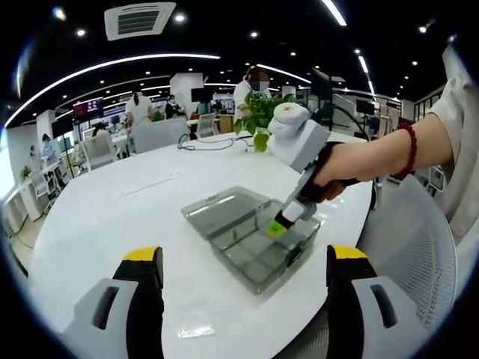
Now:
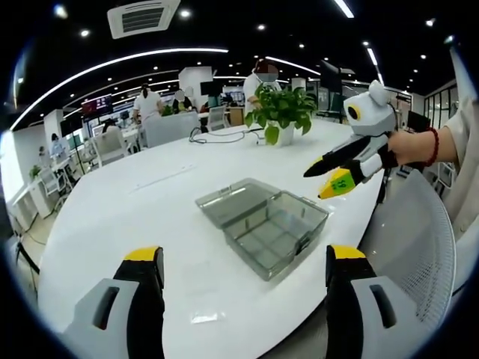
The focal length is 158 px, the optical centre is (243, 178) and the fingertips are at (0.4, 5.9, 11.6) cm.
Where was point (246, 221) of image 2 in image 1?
[234, 231]
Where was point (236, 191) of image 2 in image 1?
[224, 200]
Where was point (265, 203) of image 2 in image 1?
[254, 212]
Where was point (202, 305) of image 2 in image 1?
[191, 319]
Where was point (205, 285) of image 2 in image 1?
[192, 298]
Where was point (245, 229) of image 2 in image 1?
[233, 240]
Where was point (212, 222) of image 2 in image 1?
[199, 232]
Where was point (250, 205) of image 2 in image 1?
[238, 214]
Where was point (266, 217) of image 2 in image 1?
[255, 227]
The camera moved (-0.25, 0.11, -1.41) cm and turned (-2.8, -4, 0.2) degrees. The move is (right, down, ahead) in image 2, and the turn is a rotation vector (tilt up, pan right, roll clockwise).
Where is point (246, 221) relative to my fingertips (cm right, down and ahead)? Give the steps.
Match in image 1: (234, 231)
Lens distortion: small
With the camera's turn undone = (234, 231) rotated by (2.8, 4, -0.2) degrees = (245, 222)
Parallax in x = 245 - 246 = -1 px, too small to triangulate
Depth by eye ≈ 28.7 cm
Right of the camera = (x - centre x) × depth / focal length = (246 - 243) × 28.7 / 158 = 0.5 cm
Down from the camera = (y - centre y) × depth / focal length = (221 - 178) × 28.7 / 158 = 7.8 cm
Offset = (right, down, depth) - fingertips = (0.5, 7.8, 28.7) - (0.4, 5.9, 11.6) = (0.1, 1.9, 17.1) cm
Between the fingers? no
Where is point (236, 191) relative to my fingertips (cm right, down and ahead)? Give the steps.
Match in image 1: (224, 200)
Lens distortion: small
With the camera's turn undone = (224, 200) rotated by (2.8, 4, -0.2) degrees = (235, 192)
Parallax in x = 235 - 236 = -1 px, too small to triangulate
Depth by eye ≈ 37.1 cm
Right of the camera ≈ -1.5 cm
Down from the camera ≈ 3.0 cm
Offset = (right, down, depth) - fingertips = (-1.5, 3.0, 37.1) - (0.4, 5.9, 11.6) = (-1.9, -2.9, 25.5) cm
Between the fingers? no
